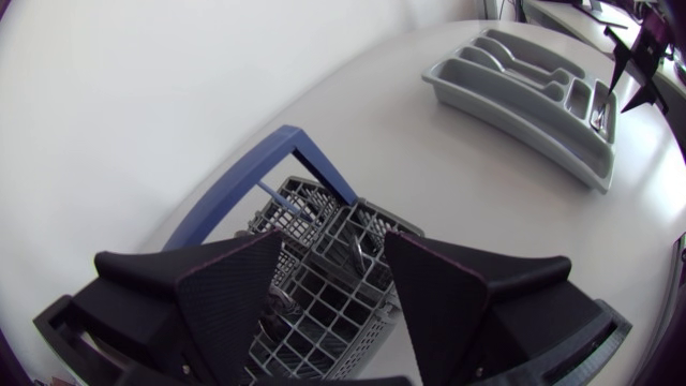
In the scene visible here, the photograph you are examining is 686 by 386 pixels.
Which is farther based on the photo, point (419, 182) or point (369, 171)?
point (369, 171)

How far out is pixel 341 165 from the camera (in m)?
0.40

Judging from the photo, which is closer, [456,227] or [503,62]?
[456,227]

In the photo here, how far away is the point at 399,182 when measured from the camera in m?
0.34

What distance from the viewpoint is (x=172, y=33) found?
0.36 m

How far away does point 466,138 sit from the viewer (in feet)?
1.09

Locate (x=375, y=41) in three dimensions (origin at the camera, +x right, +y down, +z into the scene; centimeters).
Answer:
(13.1, -40.9, 65.7)

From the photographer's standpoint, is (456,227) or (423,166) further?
(423,166)

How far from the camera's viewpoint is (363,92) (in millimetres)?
505

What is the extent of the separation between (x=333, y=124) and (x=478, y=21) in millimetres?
606

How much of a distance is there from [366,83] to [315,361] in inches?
20.81

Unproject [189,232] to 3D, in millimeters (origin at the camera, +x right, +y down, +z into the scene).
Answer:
(-71, 28, 102)

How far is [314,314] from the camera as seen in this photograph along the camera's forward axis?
0.15 metres

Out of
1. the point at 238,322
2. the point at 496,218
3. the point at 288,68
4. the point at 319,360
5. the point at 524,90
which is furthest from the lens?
the point at 288,68

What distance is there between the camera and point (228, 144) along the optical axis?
0.56 metres

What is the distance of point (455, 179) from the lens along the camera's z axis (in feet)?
0.99

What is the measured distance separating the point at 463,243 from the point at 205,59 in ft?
1.87

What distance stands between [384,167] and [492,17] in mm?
702

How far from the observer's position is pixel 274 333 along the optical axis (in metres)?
0.15

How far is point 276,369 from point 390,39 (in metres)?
0.78

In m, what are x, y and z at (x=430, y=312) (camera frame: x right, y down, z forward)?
(0.033, 0.047, 0.068)

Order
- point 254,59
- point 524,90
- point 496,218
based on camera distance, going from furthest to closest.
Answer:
point 254,59 > point 524,90 > point 496,218

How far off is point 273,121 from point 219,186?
48.2cm
